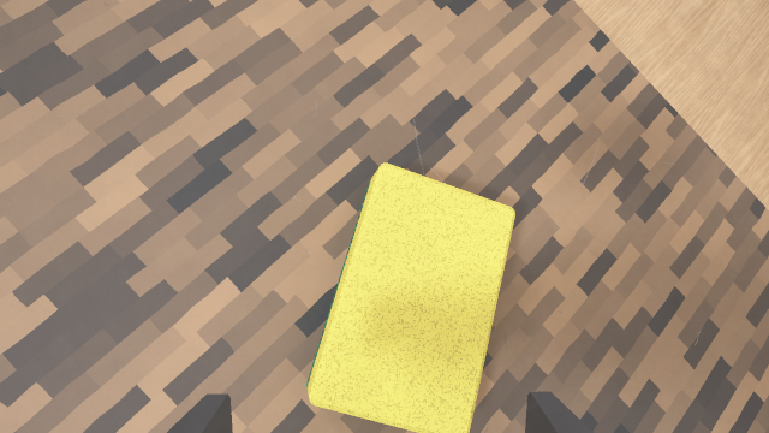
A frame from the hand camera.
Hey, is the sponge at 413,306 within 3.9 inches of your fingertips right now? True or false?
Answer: true
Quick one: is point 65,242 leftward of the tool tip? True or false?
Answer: true
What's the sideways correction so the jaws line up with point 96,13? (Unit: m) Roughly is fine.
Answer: 0.12 meters to the left
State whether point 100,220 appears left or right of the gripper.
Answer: left
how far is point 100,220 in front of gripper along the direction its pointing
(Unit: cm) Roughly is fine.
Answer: 9 centimeters
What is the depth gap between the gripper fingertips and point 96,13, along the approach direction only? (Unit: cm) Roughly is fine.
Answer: 12 centimeters
